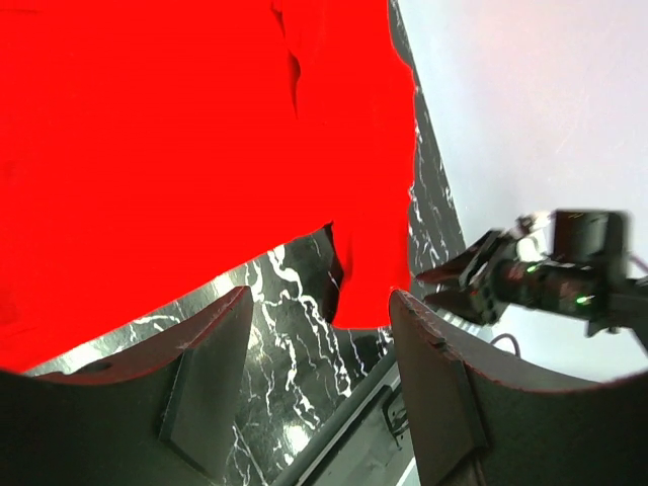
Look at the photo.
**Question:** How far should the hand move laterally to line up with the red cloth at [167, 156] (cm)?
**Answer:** 13.2cm left

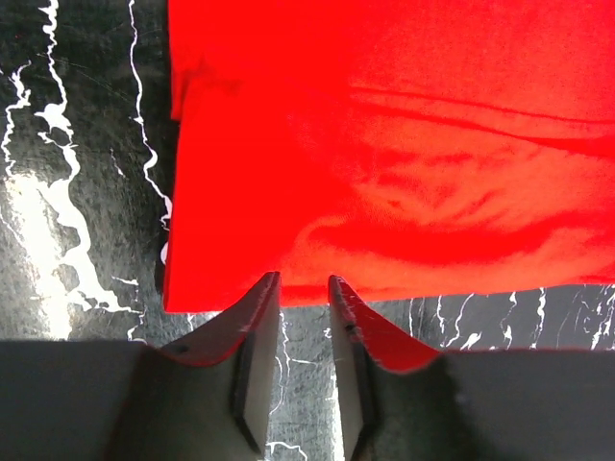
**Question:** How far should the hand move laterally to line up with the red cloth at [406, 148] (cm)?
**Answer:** 5.4cm right

